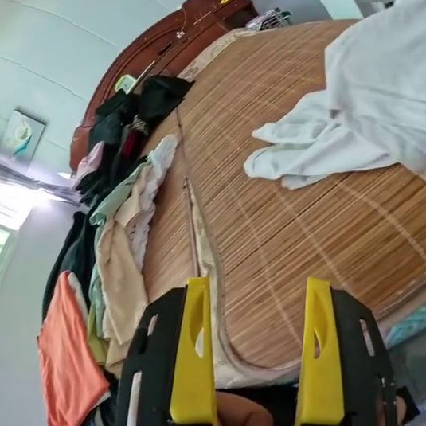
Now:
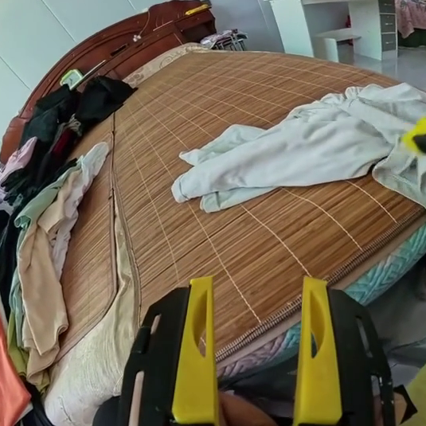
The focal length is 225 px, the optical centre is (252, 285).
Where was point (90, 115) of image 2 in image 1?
[153, 113]
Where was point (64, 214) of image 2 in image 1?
[141, 208]
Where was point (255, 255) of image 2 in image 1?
[355, 233]
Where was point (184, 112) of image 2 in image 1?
[248, 93]
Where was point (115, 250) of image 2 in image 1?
[195, 238]
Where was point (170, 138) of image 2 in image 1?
[240, 120]
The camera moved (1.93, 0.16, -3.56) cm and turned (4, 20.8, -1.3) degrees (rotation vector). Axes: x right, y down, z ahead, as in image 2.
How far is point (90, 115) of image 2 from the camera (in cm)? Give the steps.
Match in image 1: (153, 113)
Lens distortion: too large to triangulate
Depth by eye ~ 97.6 cm
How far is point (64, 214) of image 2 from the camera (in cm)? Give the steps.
Match in image 1: (141, 208)
Lens distortion: too large to triangulate
Depth by eye ~ 47.3 cm
